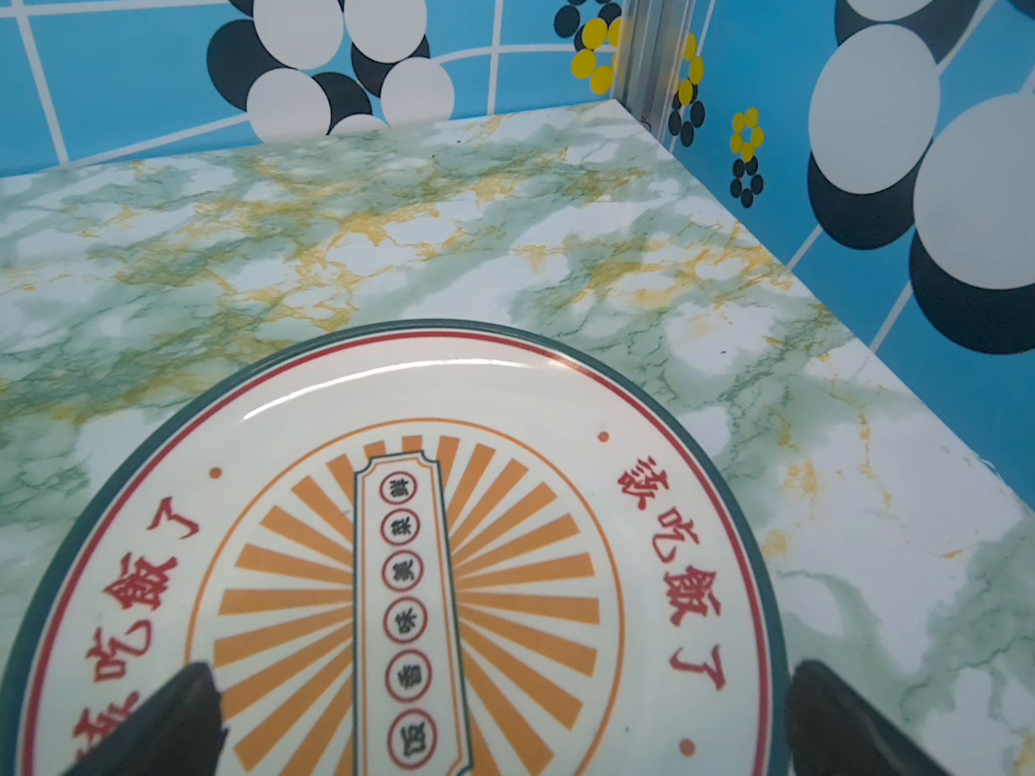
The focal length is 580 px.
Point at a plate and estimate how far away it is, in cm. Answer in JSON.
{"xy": [405, 384], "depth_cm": 20.1}
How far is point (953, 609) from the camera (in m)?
0.187
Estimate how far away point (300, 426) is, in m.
0.189
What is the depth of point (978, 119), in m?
0.262
